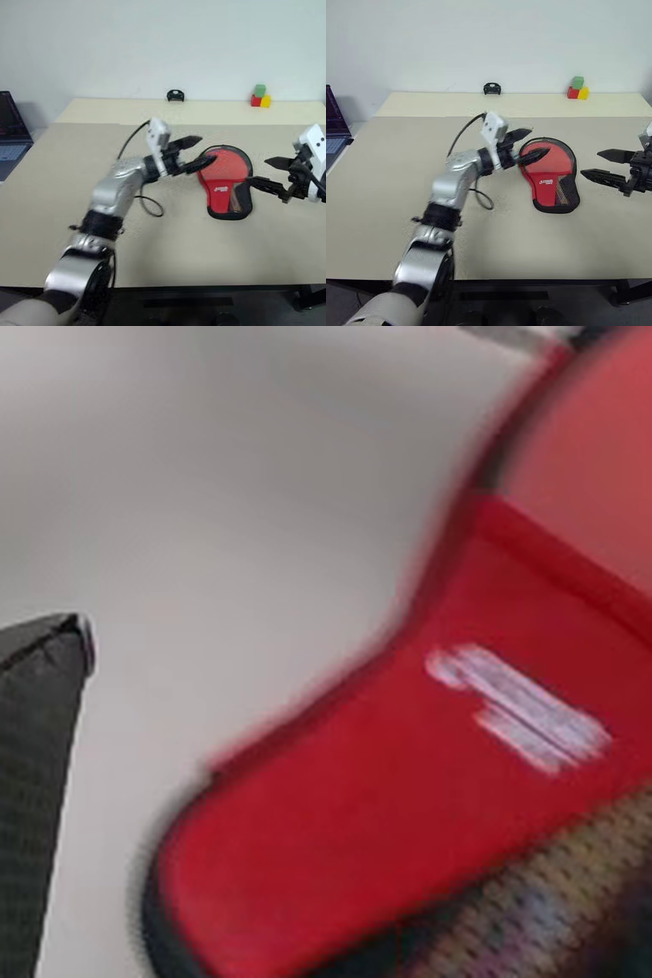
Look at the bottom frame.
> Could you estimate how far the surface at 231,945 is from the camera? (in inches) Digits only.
9.7
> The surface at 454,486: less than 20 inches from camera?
yes
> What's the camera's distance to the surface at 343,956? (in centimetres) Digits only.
24.1
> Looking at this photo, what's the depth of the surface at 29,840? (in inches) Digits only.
3.7
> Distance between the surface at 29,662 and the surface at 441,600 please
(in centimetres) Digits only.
19.1
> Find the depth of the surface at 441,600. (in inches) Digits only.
11.0
